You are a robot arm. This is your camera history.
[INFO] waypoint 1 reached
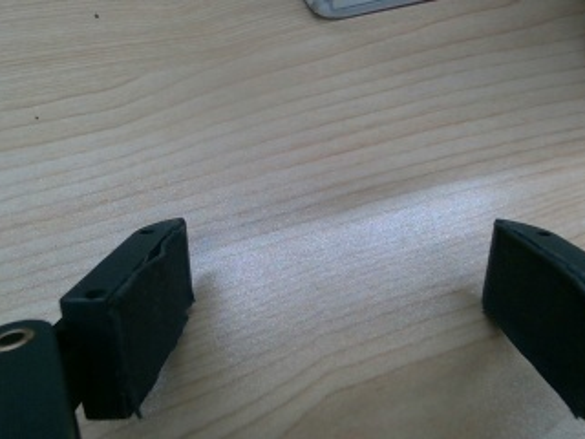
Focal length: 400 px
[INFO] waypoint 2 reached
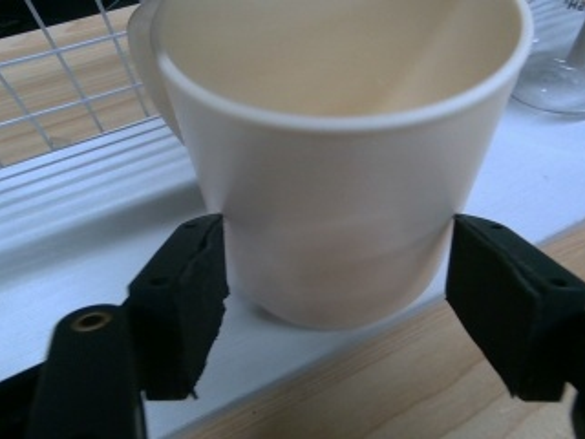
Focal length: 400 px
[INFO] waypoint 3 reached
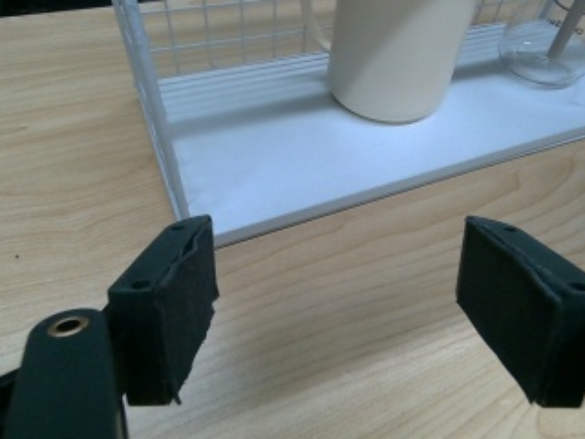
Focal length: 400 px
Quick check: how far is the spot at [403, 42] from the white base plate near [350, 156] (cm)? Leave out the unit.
7.1

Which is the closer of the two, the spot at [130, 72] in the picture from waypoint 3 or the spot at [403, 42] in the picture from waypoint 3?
spot at [403, 42] in the picture from waypoint 3

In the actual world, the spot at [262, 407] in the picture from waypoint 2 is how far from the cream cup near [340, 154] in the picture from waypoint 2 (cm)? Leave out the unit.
10.9

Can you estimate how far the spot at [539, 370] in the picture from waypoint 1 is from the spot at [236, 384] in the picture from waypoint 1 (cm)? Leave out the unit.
6.4

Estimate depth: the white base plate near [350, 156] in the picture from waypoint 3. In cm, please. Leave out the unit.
24.6

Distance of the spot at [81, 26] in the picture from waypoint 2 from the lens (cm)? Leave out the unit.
30.3

